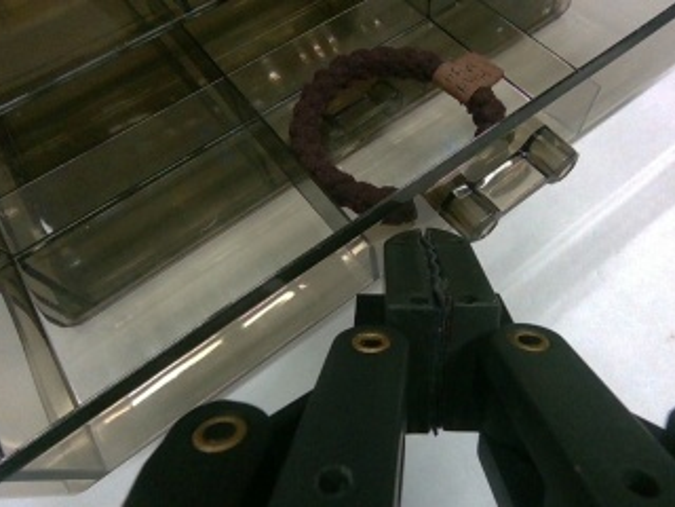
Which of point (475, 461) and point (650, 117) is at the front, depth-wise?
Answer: Point (475, 461)
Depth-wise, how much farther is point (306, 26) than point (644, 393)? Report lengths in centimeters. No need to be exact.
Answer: 10cm
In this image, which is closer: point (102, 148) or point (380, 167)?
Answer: Point (380, 167)
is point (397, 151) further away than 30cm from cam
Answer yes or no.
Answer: No
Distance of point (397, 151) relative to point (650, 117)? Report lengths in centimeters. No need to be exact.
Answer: 10cm
